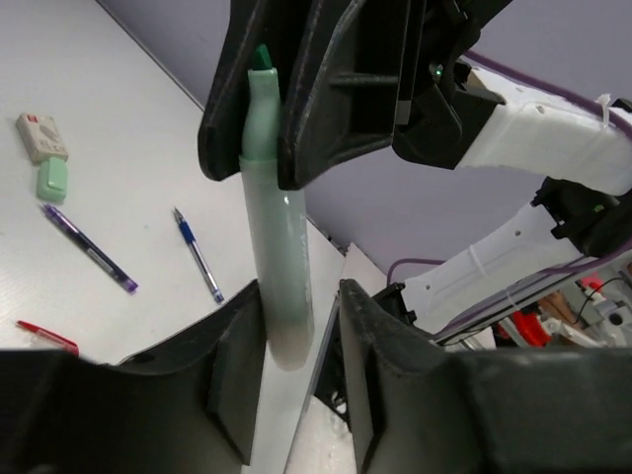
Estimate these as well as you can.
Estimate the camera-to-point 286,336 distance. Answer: Around 12.9cm
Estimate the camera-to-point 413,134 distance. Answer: Around 23.8cm
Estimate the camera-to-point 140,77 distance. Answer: Around 60.9cm
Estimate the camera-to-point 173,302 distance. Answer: Around 41.7cm
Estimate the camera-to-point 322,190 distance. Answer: Around 78.2cm
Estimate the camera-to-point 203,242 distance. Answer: Around 50.4cm
